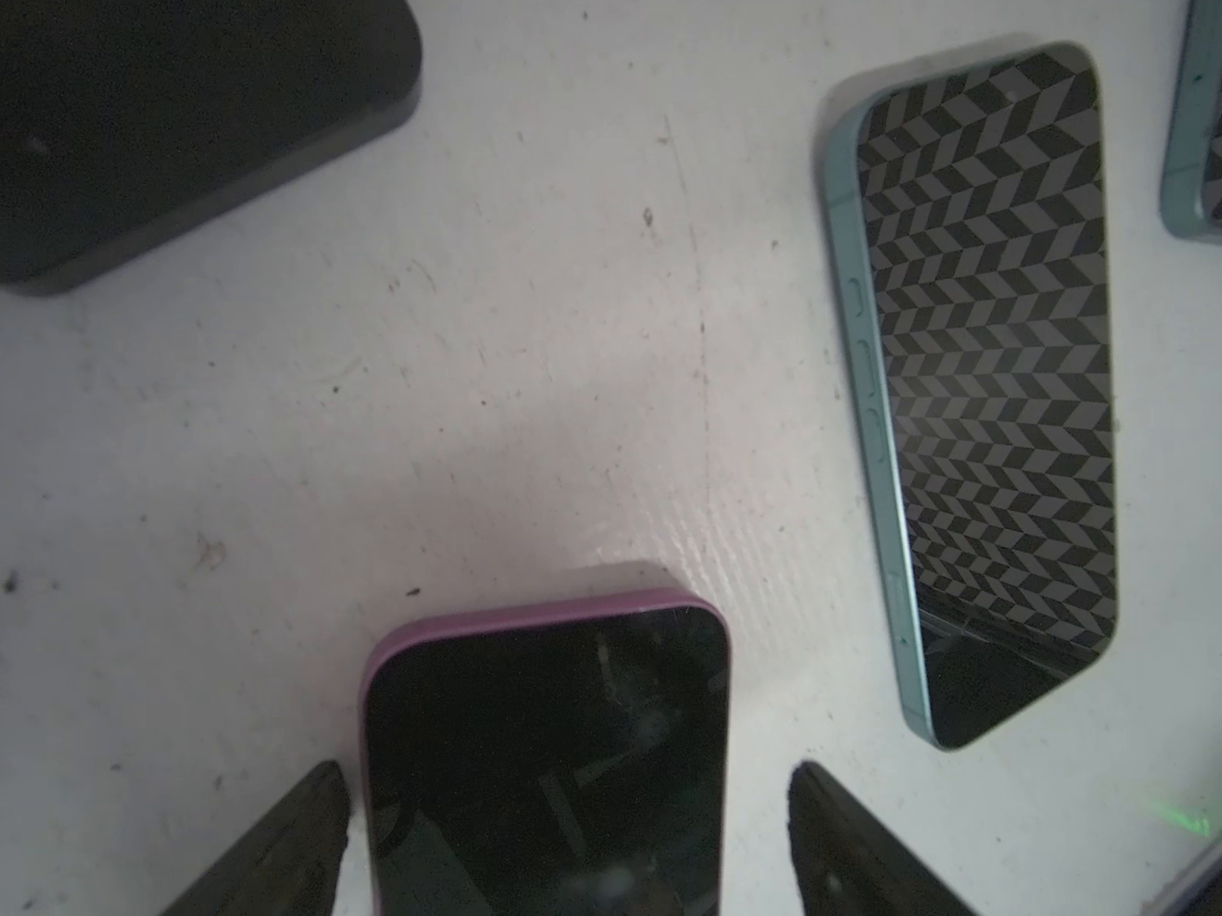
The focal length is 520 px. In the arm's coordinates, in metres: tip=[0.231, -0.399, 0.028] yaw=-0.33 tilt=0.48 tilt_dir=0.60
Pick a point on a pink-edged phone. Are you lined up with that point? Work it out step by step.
Pink-edged phone: at (547, 758)
Going straight down, the gripper lands at: (543, 777)
Gap right in the image ≈ 0.001 m
Gap up in the image ≈ 0.003 m
Image right, in the arm's axes = (cos(yaw), sin(yaw)) = (cos(-0.33), sin(-0.33)) = (0.946, -0.324)
Image up, in the arm's axes = (-sin(yaw), cos(yaw)) = (0.324, 0.946)
Move = gap right * image right + gap up * image up = 0.001 * (0.946, -0.324) + 0.003 * (0.324, 0.946) = (0.002, 0.003) m
New position = tip + move = (0.231, -0.399) + (0.002, 0.003) = (0.233, -0.396) m
Distance to move = sqrt(0.002^2 + 0.003^2) = 0.004 m
Lined up (within 0.02 m)? 0.004 < 0.02, so yes
